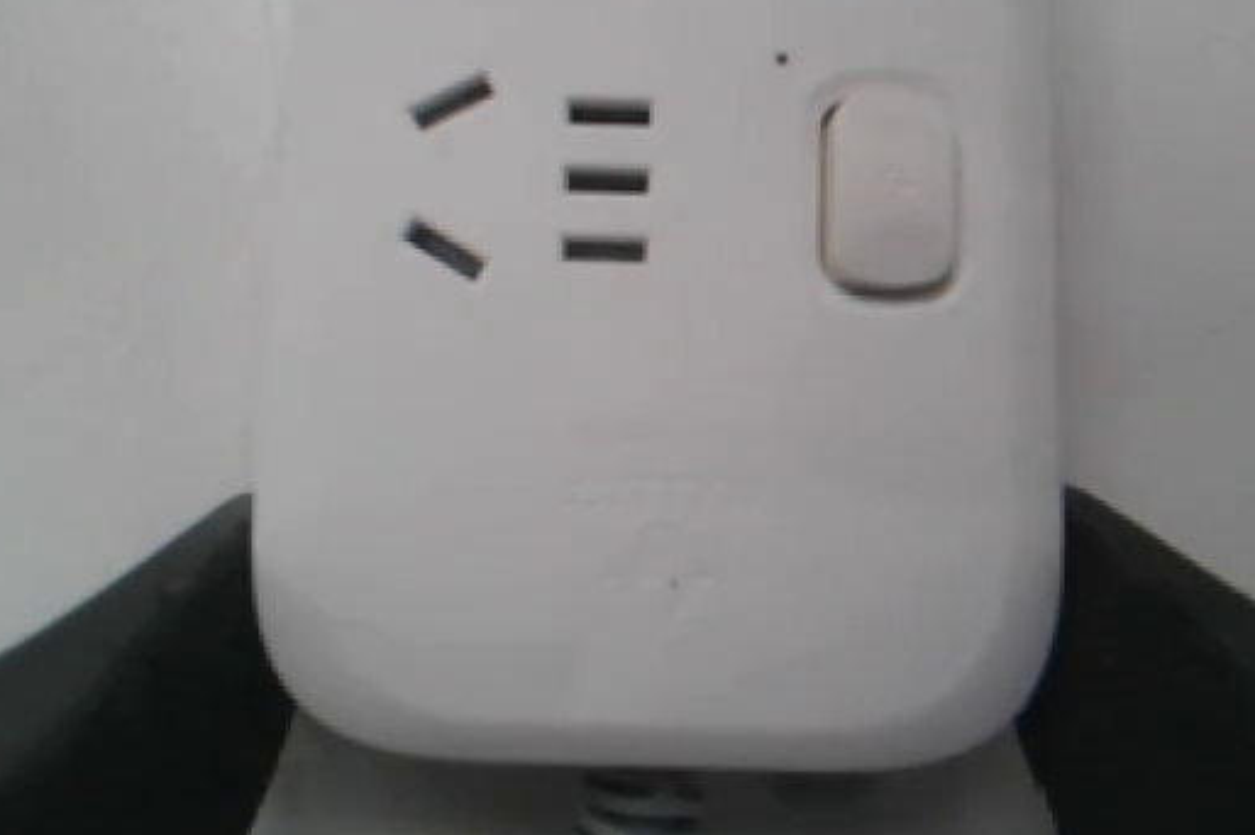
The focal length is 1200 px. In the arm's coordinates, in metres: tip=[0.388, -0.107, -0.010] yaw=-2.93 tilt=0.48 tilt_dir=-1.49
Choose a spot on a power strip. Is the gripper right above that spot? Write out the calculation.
Power strip: at (653, 384)
Where the gripper would land: (661, 624)
Error right in the picture ≈ -0.002 m
Error up in the picture ≈ 0.023 m
Picture right, in the arm's axes = (cos(yaw), sin(yaw)) = (cos(-2.93), sin(-2.93)) = (-0.978, -0.210)
Picture up, in the arm's axes = (-sin(yaw), cos(yaw)) = (0.210, -0.978)
Move = error right × picture right + error up × picture up = -0.002 × (-0.978, -0.210) + 0.023 × (0.210, -0.978) = (0.007, -0.022) m
Goal = tip + move = (0.388, -0.107) + (0.007, -0.022) = (0.395, -0.129) m
Length of the move = √(0.007² + (-0.022)²) = 0.023 m
Lined up (within 0.02 m)? 0.023 ≥ 0.02, so no
